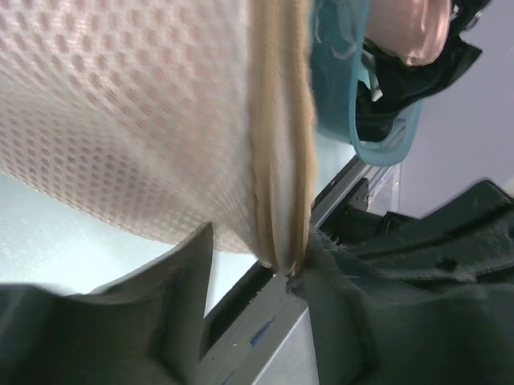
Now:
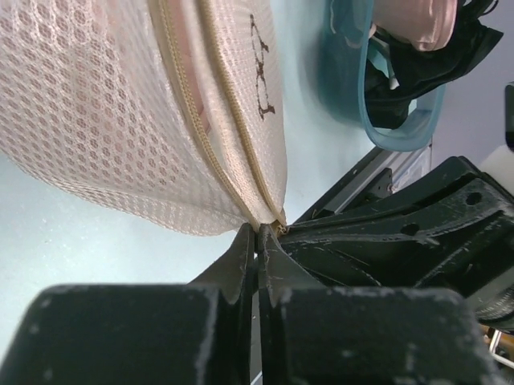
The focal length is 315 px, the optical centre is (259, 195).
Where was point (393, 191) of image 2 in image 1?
[368, 201]
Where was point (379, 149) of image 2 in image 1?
[357, 160]
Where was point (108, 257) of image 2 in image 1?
hidden
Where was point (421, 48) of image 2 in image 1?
[408, 62]
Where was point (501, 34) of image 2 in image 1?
[479, 50]
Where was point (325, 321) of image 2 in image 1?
on the gripper
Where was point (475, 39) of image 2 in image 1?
[456, 54]
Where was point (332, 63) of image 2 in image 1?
[317, 74]
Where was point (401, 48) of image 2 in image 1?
[388, 61]
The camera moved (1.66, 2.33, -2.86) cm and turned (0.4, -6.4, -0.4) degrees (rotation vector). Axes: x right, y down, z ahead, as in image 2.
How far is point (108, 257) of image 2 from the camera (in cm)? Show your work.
Match in image 1: hidden, so can't triangulate
Estimated depth ~ 24.0 cm
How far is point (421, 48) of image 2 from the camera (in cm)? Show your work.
Match in image 1: (408, 62)
Lens distortion: small
With the camera's turn undone = (408, 62) rotated by (-0.4, 6.4, 0.4) degrees = (454, 58)
Parallax in x = 454 - 421 = 33 px
Pixels from centre = 454 - 259 = 195 px
Depth = (focal length * move right - pixels from centre * move ahead) / parallax = (315 * 1.66 - 195 * (-2.86)) / 33 = (522.9 - (-557.7)) / 33 = 1080.6 / 33 = 32.7 cm
